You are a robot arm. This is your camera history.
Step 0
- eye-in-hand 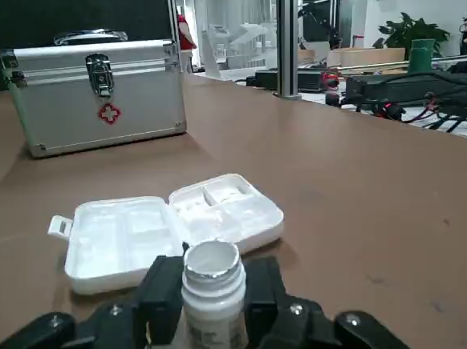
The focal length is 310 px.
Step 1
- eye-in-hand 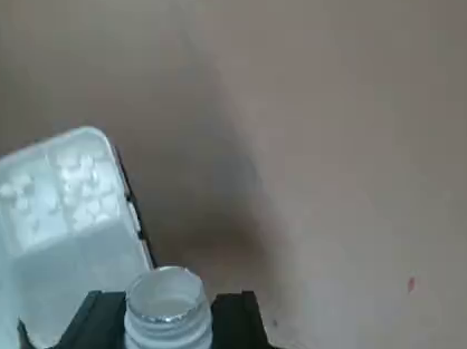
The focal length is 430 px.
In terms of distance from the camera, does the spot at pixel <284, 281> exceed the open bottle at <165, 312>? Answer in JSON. {"result": true}
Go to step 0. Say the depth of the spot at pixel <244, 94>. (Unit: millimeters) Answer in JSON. {"result_mm": 926}
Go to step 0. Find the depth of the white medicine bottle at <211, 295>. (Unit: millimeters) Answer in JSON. {"result_mm": 119}
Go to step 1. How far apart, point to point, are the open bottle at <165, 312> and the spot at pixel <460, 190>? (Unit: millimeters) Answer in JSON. {"result_mm": 201}
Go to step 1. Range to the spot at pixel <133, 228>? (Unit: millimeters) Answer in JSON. {"result_mm": 219}
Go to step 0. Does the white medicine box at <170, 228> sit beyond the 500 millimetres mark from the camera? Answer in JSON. {"result": false}
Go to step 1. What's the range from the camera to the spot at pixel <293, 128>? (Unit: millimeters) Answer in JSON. {"result_mm": 253}
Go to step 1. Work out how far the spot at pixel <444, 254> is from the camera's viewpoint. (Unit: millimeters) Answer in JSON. {"result_mm": 248}
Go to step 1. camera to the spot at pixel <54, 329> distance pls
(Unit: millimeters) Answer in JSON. {"result_mm": 219}
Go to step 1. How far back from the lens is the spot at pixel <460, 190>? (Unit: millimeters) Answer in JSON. {"result_mm": 252}
